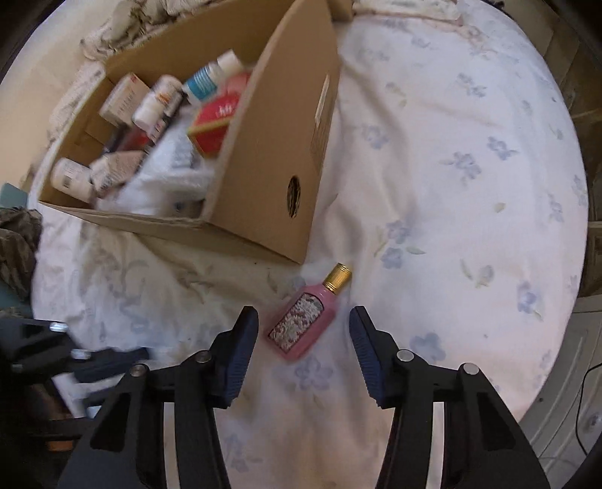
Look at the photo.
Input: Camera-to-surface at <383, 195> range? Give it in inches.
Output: 5.7
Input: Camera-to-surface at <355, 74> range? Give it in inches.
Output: 6.5
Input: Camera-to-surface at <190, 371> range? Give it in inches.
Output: 2.6
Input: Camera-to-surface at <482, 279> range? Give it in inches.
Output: 4.6
